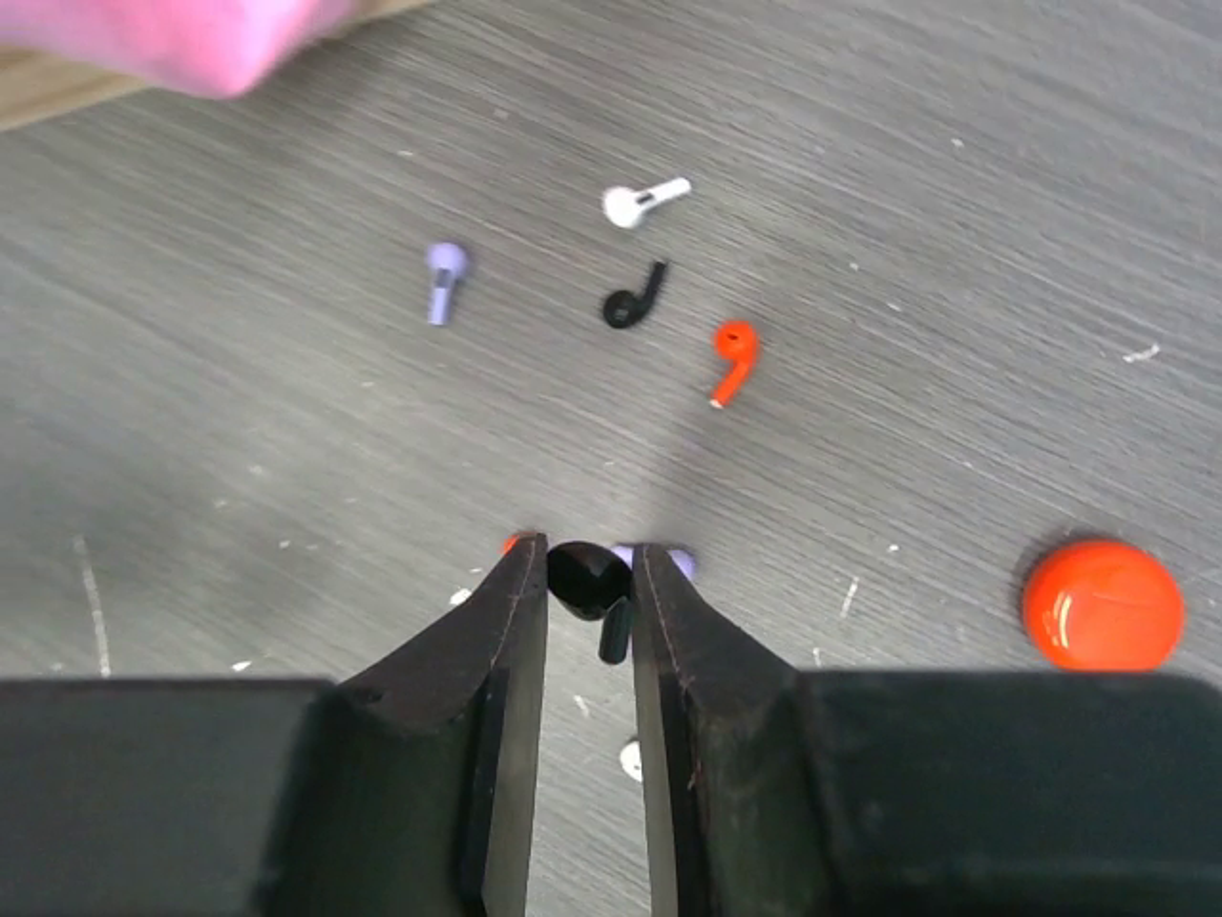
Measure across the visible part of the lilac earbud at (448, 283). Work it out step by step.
Actual size ≈ 3.0 cm
Edge pixels: (448, 243), (448, 319)
Size in the image = 319 - 243 = 76 px
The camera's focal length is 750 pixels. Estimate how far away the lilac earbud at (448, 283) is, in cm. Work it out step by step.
Distance = focal length · actual size / size in the image = 750 · 3.0 / 76 = 29.6 cm
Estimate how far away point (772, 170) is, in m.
0.286
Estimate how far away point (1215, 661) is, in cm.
26.8
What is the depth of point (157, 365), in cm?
32.6
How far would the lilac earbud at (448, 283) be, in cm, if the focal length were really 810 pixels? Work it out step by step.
Distance = focal length · actual size / size in the image = 810 · 3.0 / 76 = 32.0 cm
